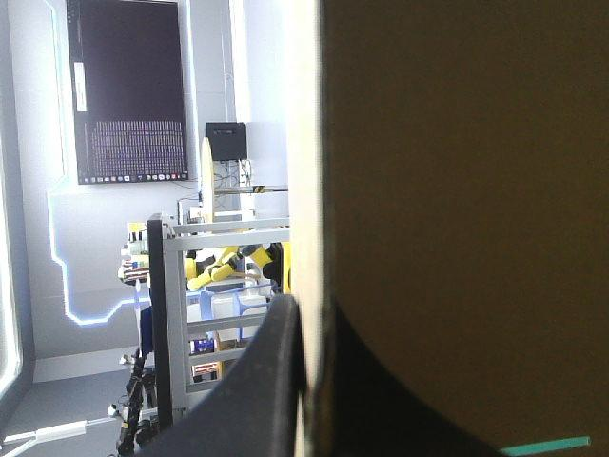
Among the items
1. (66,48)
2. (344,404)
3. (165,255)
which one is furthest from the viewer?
(66,48)

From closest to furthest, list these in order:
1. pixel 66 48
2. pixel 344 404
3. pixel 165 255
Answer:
pixel 344 404 → pixel 165 255 → pixel 66 48

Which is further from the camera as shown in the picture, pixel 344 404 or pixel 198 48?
pixel 198 48

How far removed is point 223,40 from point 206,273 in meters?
2.793

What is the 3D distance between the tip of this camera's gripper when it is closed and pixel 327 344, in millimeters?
31

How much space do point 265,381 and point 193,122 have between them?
18.154 feet

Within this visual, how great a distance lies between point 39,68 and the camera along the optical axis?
5.022m

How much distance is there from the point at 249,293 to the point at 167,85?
8.445 ft

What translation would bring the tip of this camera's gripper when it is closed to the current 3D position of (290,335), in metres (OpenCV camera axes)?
(-0.004, -0.005, -0.026)

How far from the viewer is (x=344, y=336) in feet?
0.306

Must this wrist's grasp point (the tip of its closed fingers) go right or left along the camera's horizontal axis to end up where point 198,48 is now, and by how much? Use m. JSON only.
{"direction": "left", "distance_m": 1.156}

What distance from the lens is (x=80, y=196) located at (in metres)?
5.231

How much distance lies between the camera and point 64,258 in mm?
5263

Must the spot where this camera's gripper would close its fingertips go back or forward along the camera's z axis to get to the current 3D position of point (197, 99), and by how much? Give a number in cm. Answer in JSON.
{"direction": "forward", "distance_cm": 525.1}

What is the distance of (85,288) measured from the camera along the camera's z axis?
5.338 metres

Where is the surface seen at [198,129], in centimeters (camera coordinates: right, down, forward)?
(-117.3, -86.0, 539.4)

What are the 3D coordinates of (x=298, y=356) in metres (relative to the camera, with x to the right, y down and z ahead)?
(-0.001, 0.031, 0.097)

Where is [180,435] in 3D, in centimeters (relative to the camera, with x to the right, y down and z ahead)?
(-1.6, 3.0, 6.3)

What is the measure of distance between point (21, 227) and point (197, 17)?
2.976 meters

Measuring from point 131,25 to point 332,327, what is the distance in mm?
5773

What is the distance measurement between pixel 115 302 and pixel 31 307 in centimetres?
86.2

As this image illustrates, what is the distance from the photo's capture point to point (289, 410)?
2.78 inches

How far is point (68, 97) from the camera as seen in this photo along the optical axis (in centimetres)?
508.0

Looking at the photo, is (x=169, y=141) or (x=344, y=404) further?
(x=169, y=141)

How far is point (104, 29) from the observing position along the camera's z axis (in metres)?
5.139

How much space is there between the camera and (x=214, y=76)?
17.681 ft

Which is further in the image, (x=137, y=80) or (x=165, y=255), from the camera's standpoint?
(x=137, y=80)
